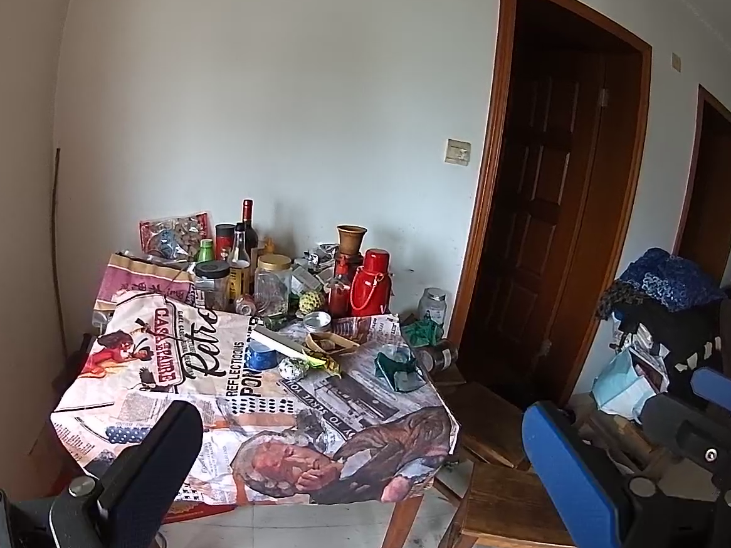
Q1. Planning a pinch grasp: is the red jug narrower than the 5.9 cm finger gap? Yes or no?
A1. No.

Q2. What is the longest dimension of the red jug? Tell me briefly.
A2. About 17.2 cm.

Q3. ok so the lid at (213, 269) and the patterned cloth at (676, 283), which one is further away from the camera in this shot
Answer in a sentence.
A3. The patterned cloth is deeper.

